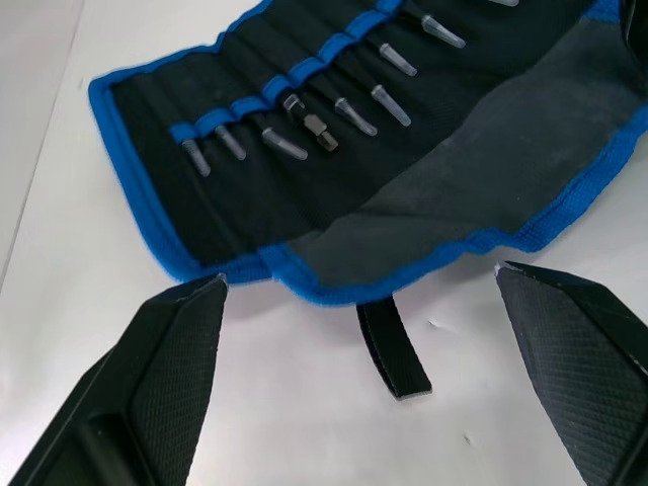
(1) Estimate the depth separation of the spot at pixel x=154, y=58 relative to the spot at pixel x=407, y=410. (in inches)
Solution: 5.5 inches
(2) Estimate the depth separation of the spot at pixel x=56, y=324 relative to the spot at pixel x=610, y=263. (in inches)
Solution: 2.6 inches
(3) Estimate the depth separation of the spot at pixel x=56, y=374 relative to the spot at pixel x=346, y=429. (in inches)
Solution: 1.8 inches
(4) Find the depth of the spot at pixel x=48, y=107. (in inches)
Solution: 11.2 inches
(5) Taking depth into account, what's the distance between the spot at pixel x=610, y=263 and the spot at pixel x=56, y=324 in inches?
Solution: 8.8 inches
